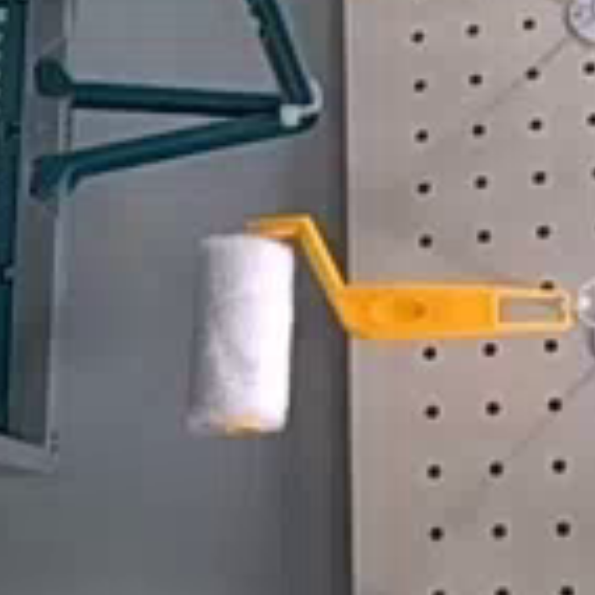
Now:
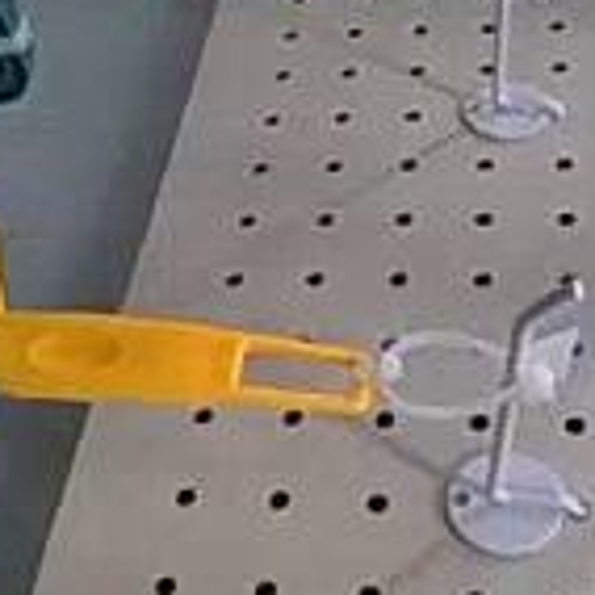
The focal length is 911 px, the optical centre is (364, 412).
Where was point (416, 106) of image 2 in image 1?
[530, 13]
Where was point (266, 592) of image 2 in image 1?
[493, 409]
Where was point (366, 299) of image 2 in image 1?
[520, 199]
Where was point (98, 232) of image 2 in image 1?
hidden
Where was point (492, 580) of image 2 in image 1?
out of view
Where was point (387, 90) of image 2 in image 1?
out of view
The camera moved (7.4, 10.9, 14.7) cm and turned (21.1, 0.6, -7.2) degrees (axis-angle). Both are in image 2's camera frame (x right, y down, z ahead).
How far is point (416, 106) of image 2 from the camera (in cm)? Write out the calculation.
Same point in image 1: (530, 13)
Lens distortion: small
Corrected for the turn = (530, 13) rotated by (-21.1, -0.6, 7.2) degrees = (532, 392)
Parallax in y = 392 - 106 = 286 px
Pixels from centre = 392 - 412 = -20 px
Depth = (focal length · move down - pixels from centre · move ahead) / parallax = (911 · 10.9 - (-20) · 14.7) / 286 = (9929.9 - (-294)) / 286 = 10223.9 / 286 = 35.7 cm
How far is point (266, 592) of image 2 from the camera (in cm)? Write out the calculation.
Same point in image 1: (493, 409)
Lens distortion: small
Corrected for the turn = (493, 409) rotated by (-21.1, -0.6, 7.2) degrees = (469, 776)
Parallax in x = 469 - 266 = 203 px
Pixels from centre = 469 - 364 = 105 px
Depth = (focal length · move right - pixels from centre · move ahead) / parallax = (911 · 7.4 - 105 · 14.7) / 203 = (6741.4 - 1543.5) / 203 = 5197.9 / 203 = 25.6 cm
